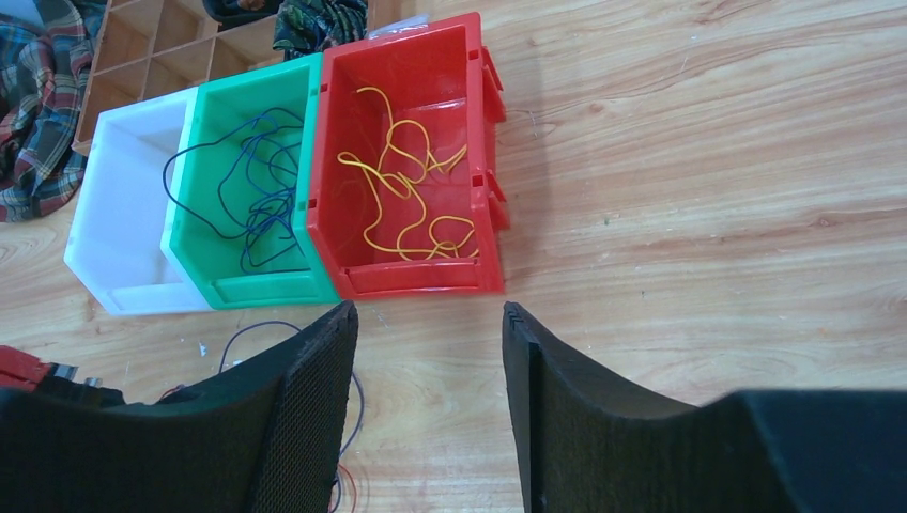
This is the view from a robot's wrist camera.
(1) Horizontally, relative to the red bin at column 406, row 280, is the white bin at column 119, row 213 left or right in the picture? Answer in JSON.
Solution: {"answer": "left"}
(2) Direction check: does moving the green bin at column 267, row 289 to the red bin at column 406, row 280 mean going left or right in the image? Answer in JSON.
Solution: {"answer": "right"}
